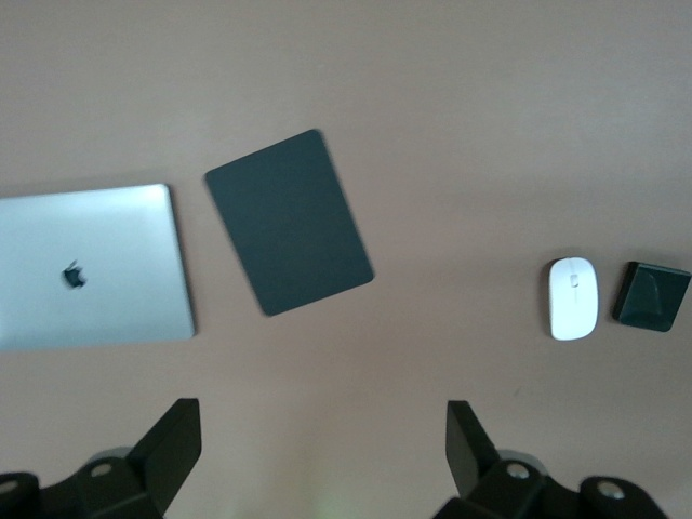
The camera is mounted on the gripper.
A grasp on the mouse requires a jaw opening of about 6 centimetres.
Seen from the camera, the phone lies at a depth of 54 centimetres.
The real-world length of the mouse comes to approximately 11 centimetres.
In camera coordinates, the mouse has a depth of 53 centimetres.
